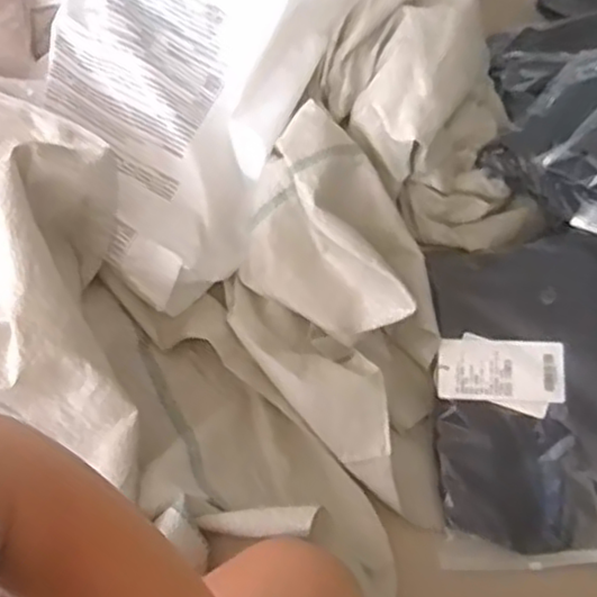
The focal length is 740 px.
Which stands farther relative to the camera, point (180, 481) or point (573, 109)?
point (573, 109)

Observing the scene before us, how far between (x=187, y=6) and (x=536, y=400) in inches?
23.20

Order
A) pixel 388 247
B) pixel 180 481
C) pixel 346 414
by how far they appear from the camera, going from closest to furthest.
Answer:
pixel 180 481 → pixel 346 414 → pixel 388 247

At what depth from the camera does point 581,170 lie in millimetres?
829

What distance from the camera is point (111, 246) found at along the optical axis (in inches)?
31.64

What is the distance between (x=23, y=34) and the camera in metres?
0.991

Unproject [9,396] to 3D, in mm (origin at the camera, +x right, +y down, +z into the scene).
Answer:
(-272, 92, 668)

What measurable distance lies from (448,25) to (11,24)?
57.5 cm

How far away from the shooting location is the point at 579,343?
78.5 centimetres

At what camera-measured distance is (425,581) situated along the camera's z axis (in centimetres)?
71.9

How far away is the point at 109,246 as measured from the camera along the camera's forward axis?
80.3cm

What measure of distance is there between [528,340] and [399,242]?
0.171m

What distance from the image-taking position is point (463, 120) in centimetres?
90.6

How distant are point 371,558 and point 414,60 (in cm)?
51.2

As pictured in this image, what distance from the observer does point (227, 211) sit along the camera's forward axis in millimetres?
869

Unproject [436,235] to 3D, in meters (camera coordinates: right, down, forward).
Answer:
(0.156, -0.071, 0.886)

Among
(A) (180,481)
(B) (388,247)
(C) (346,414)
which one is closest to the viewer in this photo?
(A) (180,481)

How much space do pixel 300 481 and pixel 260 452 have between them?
5.0cm

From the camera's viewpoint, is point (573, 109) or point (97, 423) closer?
point (97, 423)

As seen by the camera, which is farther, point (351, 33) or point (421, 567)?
point (351, 33)

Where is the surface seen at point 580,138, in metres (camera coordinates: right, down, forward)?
(0.291, -0.165, 0.830)

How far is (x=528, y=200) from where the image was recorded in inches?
36.43

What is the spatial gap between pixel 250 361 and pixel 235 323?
0.148 feet
